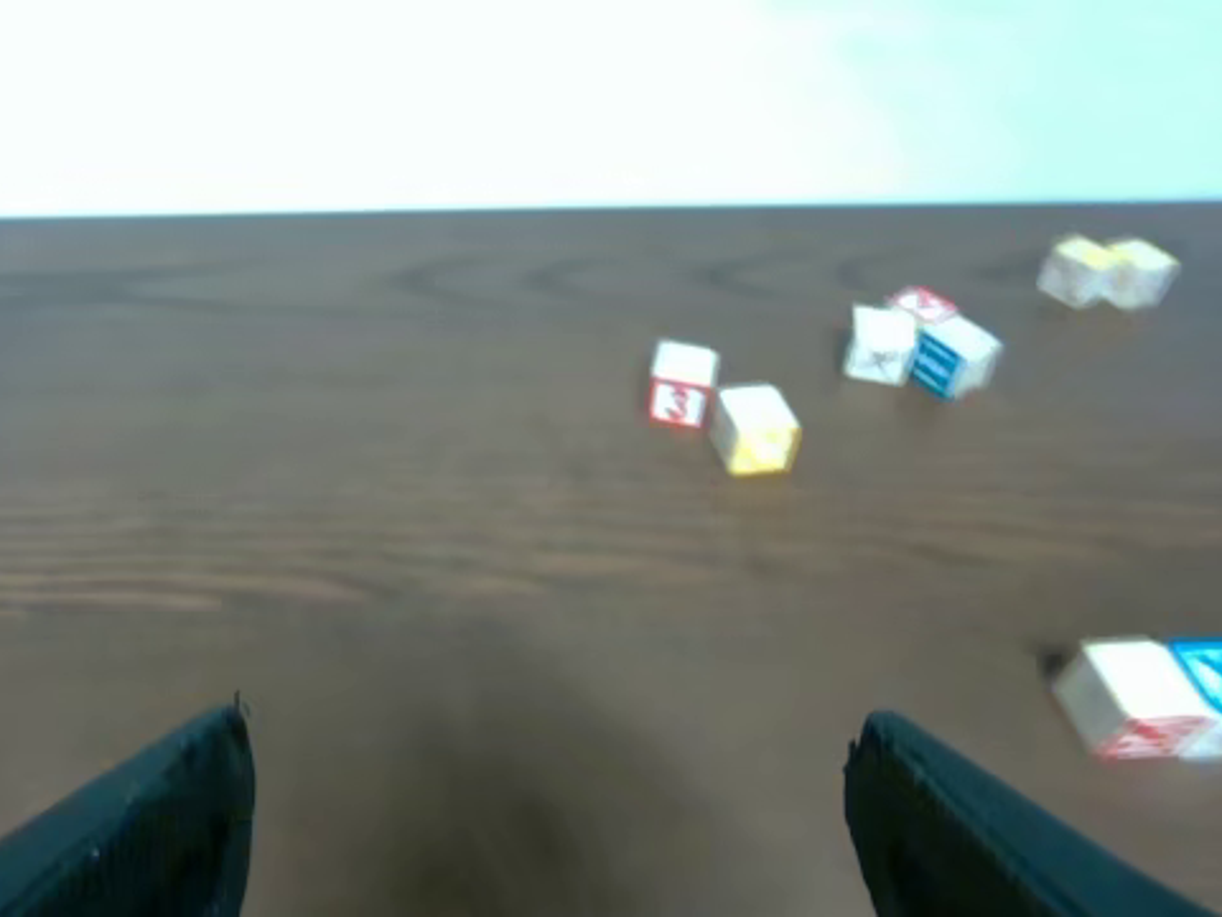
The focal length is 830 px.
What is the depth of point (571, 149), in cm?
57.2
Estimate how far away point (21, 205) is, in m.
0.569
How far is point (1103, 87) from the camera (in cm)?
57.8
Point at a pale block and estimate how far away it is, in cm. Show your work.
Location: (884, 327)
Endpoints: (875, 379), (887, 309)
Size in the image = √((887 − 875)² + (379 − 309)²) = 71 px
Actual size ≈ 3.9 cm
Distance = focal length × actual size ÷ size in the image = 830 × 3.9 ÷ 71 = 45.6 cm
